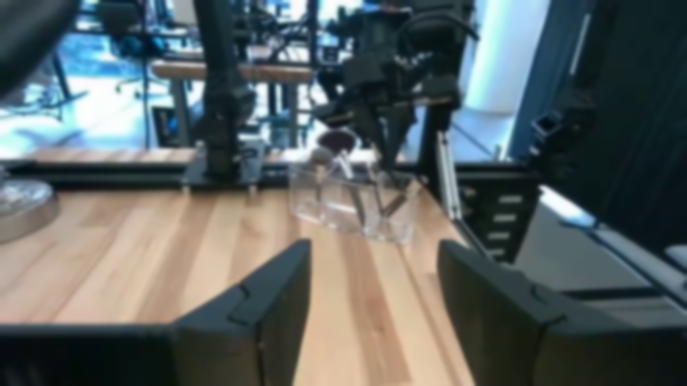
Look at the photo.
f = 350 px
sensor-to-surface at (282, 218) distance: 20.8 inches
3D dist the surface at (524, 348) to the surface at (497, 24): 148.7 inches
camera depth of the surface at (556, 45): 91.4 inches
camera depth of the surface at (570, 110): 23.6 inches
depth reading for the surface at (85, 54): 146.5 inches
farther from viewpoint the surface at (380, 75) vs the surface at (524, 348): the surface at (380, 75)
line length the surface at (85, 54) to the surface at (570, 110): 184.5 inches
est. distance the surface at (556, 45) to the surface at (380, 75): 99.1 inches
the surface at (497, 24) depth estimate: 125.6 inches
